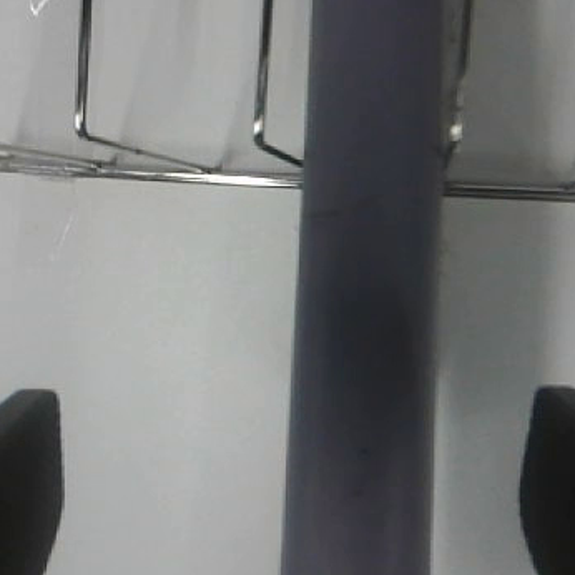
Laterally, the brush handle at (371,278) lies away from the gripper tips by 17 millimeters to the right.
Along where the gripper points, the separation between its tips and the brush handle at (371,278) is 50 millimeters.
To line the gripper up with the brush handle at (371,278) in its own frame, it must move 4 millimeters up.
